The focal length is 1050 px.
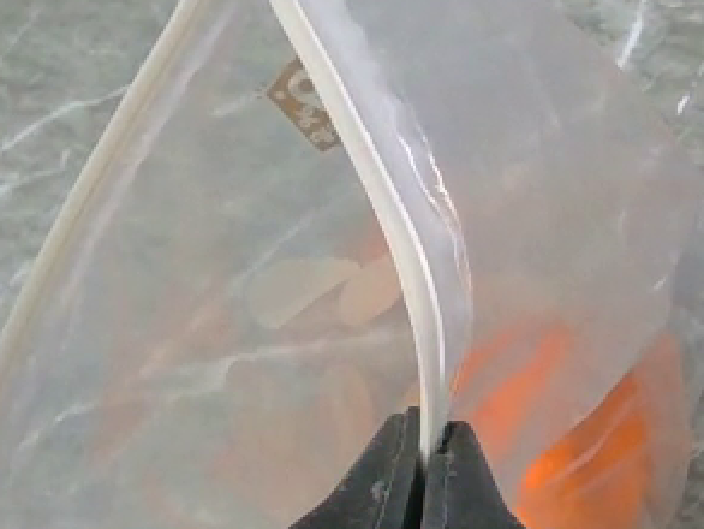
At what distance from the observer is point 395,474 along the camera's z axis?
0.388ft

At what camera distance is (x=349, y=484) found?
0.115 m

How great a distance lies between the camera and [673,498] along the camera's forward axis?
35.8cm

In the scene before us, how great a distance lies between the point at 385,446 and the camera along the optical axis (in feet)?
0.424

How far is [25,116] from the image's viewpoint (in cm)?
51.6

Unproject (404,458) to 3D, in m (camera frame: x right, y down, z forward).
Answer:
(0.007, 0.023, 0.124)

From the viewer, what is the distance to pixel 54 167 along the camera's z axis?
1.634ft

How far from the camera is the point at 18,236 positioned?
0.481 metres

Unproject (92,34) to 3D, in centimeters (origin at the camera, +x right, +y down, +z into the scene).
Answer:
(-12.6, -11.2, 53.5)

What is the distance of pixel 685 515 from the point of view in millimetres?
358

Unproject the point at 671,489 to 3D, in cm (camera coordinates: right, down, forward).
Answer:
(11.3, 8.0, 35.7)

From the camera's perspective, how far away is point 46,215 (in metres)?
0.484
